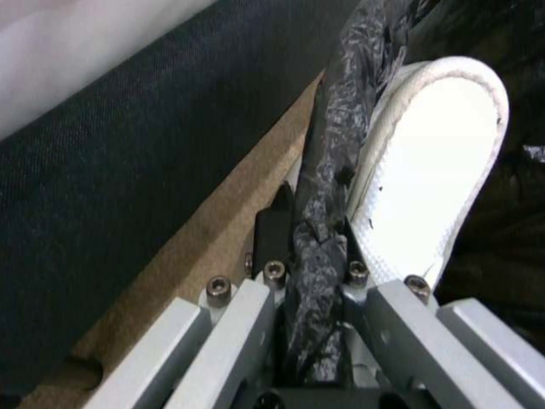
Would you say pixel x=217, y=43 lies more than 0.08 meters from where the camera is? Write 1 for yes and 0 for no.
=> 1
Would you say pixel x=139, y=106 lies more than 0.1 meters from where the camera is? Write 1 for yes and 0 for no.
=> 1
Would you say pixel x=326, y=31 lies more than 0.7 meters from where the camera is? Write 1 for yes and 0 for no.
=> 0
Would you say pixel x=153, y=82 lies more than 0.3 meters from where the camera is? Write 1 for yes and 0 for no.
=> 0
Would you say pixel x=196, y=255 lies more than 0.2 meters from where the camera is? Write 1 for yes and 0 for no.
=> 1
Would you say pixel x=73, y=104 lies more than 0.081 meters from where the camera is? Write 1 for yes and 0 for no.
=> 1
